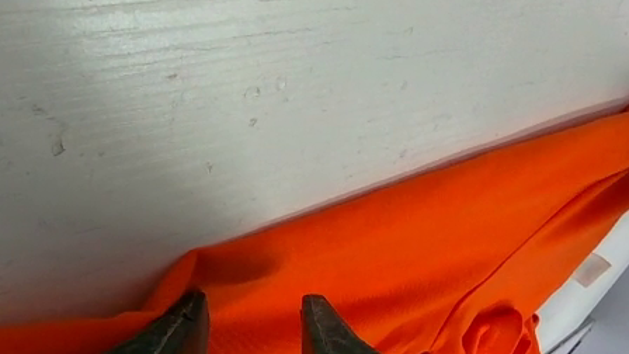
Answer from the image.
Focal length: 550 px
gripper tip distance to the orange cloth at column 438, row 263: 0.11 m
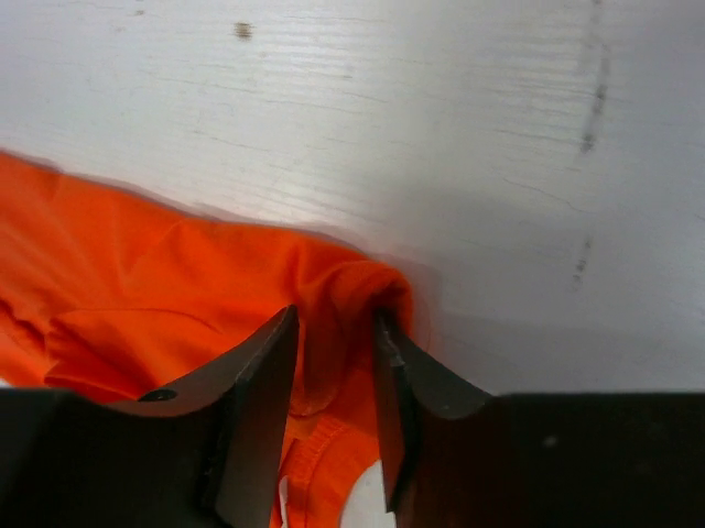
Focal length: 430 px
gripper tip distance to the orange cloth at column 126, row 290: 0.12 m
